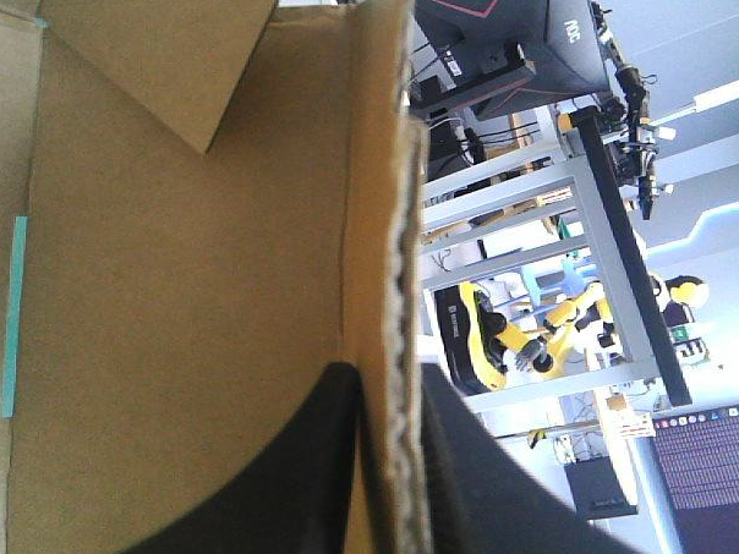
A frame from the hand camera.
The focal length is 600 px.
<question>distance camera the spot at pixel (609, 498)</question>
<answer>4.53 meters</answer>
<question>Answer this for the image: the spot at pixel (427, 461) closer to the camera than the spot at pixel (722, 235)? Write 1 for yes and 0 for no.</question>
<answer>1</answer>
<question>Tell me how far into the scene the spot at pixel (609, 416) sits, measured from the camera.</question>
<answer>3.21 meters</answer>
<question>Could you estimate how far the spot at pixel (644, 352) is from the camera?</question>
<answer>1.40 meters</answer>
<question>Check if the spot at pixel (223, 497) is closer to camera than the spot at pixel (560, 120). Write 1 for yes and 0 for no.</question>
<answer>1</answer>
